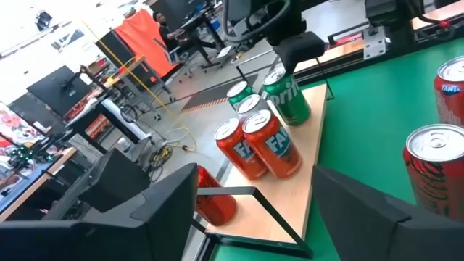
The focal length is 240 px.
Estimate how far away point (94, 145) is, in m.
3.040
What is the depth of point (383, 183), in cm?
37.2
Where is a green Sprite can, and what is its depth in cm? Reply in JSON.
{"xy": [279, 83], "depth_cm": 46.6}
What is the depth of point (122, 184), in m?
2.321
